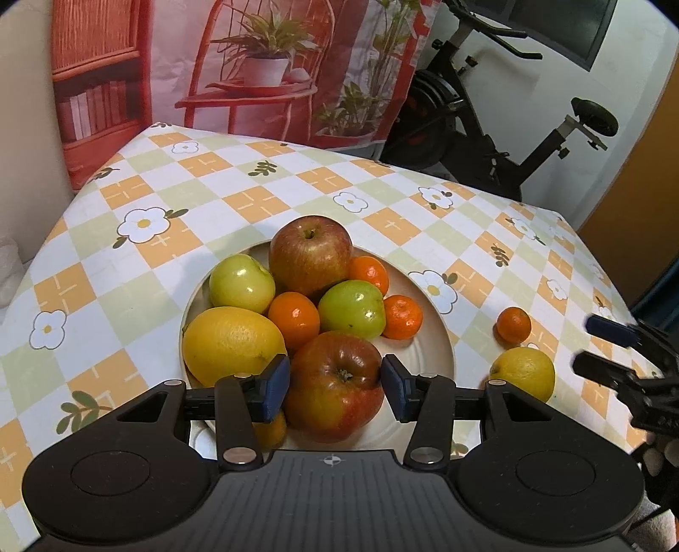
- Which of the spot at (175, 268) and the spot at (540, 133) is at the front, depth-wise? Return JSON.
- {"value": "spot at (175, 268)"}
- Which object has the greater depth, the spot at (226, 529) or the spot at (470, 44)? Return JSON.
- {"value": "spot at (470, 44)"}
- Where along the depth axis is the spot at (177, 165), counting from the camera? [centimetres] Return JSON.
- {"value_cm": 34.8}
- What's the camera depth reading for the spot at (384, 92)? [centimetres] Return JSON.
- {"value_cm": 105.8}
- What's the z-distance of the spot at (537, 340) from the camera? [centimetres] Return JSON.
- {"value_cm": 30.0}
